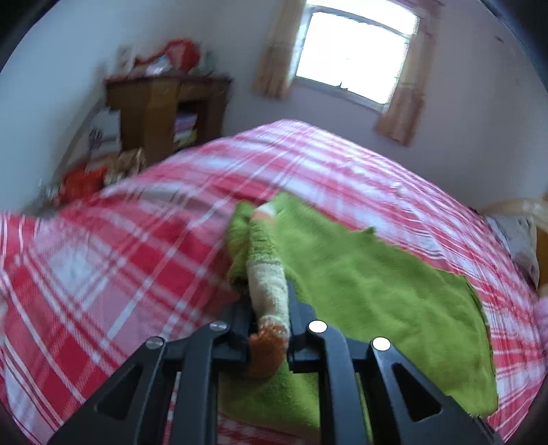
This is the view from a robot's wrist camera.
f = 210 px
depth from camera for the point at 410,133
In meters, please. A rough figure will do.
1.41 meters.
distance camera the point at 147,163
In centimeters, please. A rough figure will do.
125 centimeters.
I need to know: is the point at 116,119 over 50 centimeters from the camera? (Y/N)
Y.
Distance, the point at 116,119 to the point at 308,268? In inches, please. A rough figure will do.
64 inches.
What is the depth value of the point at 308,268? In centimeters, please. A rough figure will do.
22 centimeters.
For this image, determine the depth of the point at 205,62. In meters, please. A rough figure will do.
1.51 meters.
